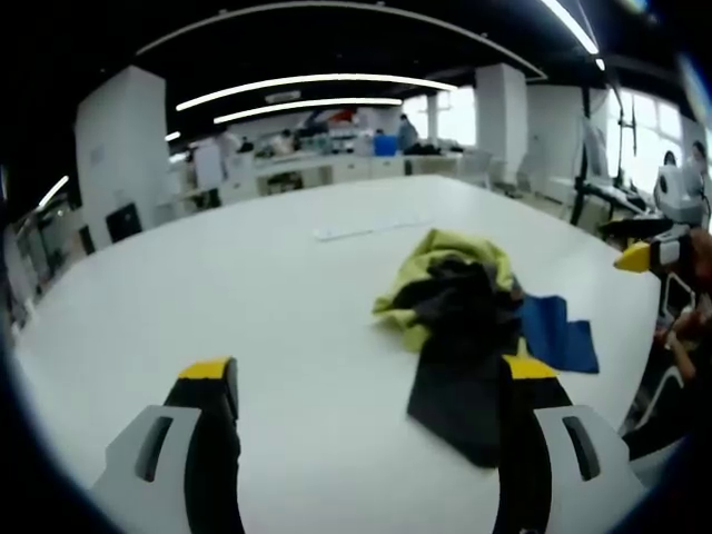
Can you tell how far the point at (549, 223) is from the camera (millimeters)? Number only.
544
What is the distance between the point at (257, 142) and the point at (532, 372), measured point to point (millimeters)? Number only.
6418
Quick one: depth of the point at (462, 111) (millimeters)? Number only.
4245
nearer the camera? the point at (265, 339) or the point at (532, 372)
point at (532, 372)
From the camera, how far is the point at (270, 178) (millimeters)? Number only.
4254
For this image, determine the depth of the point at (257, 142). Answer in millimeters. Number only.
4990
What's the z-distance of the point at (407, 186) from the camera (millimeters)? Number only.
935
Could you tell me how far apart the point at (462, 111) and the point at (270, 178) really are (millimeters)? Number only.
4436
